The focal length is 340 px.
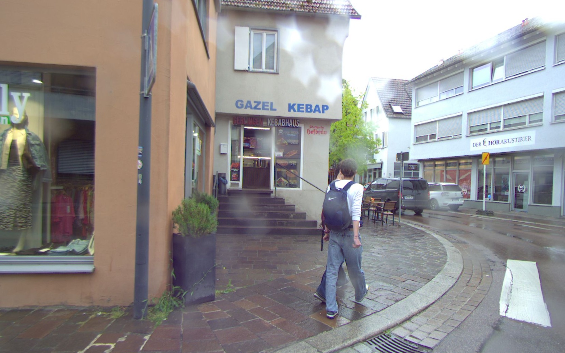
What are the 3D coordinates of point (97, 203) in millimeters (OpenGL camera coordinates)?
(-2102, -299, -3801)

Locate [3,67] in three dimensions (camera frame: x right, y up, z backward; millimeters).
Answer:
(-3173, 1189, -3845)

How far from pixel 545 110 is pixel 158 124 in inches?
771

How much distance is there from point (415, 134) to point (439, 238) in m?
19.0

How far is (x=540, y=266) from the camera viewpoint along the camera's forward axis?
6.63m

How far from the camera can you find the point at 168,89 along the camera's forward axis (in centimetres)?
402

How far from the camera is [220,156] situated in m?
11.1

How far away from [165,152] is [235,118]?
734cm

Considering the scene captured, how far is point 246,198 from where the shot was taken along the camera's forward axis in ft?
32.8

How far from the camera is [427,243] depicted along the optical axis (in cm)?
843

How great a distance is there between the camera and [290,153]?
11395mm

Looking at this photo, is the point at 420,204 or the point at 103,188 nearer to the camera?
the point at 103,188

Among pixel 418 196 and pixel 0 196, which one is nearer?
pixel 0 196

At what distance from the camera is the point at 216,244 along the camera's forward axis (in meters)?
9.26

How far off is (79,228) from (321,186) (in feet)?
14.2

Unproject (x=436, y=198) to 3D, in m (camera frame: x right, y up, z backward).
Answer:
(9.16, -1.25, -20.03)

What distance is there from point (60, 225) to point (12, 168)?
1240 millimetres

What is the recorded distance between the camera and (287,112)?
1100 centimetres

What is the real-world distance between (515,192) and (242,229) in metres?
20.3

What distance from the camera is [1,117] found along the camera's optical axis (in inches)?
152

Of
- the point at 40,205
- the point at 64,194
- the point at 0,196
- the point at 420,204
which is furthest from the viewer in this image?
the point at 420,204

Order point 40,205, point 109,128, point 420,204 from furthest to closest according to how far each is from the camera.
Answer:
point 420,204 > point 40,205 > point 109,128

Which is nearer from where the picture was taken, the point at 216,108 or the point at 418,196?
the point at 216,108
